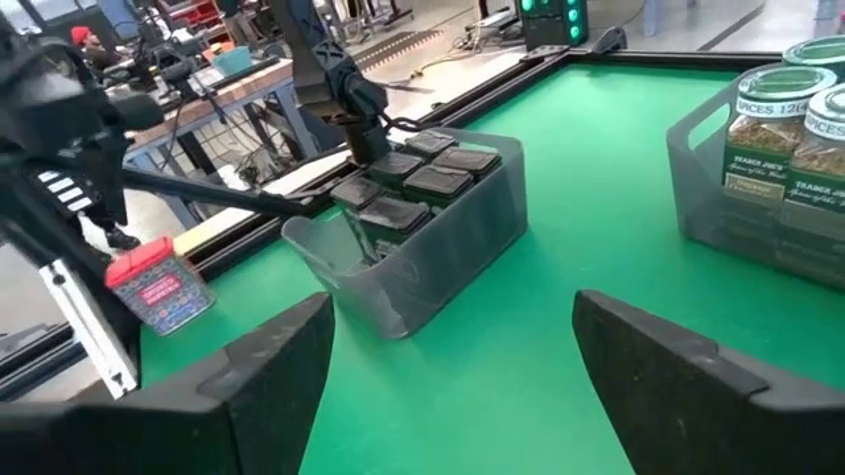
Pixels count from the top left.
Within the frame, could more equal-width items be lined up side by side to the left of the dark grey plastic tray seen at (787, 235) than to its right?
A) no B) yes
B
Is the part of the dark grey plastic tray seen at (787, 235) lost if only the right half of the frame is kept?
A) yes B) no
B
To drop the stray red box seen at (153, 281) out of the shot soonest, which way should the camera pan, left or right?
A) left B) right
B
